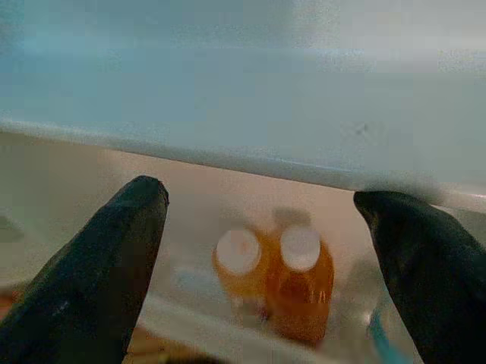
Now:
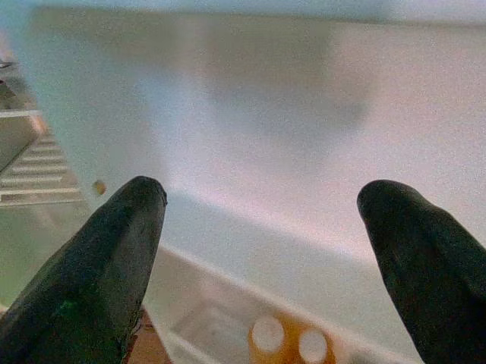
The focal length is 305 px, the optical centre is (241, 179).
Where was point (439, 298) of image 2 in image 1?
on the gripper
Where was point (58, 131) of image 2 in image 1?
out of view
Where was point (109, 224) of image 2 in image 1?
on the gripper
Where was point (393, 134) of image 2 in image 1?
out of view
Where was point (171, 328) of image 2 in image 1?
hidden
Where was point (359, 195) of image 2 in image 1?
on the gripper
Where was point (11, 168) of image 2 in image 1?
out of view
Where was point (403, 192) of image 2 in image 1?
on the gripper
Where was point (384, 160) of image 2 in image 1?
out of view
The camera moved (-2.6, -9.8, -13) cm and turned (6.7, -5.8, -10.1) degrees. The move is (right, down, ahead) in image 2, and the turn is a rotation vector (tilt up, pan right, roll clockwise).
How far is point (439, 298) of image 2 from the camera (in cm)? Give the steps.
In image 1: it moves with the camera, so can't triangulate
Estimated depth: about 6.4 cm
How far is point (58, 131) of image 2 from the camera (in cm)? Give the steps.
In image 1: out of view, so can't triangulate
Estimated depth: about 21.7 cm
